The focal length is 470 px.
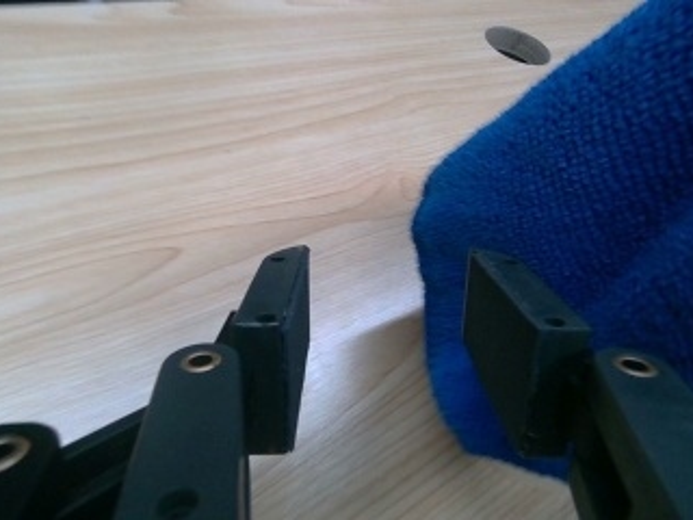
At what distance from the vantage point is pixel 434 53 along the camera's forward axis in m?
0.301

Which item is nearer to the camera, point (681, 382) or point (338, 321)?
point (681, 382)

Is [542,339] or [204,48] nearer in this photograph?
[542,339]

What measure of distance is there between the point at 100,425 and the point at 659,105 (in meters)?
0.156

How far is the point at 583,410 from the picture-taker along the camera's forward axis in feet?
0.230

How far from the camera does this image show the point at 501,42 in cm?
33.4

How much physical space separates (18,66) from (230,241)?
0.136 metres

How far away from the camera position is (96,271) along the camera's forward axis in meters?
0.157

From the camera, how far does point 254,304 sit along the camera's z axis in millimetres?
82

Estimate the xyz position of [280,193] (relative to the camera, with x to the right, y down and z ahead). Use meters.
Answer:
(-0.028, -0.028, 0.197)

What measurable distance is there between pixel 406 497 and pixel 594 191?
0.318 ft

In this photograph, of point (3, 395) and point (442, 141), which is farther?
point (442, 141)

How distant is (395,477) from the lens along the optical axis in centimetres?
13.8

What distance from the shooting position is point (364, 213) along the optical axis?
0.660 feet

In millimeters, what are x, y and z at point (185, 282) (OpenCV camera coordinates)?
(-56, 8, 162)

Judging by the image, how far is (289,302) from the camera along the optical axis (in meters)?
0.084

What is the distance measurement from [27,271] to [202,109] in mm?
107
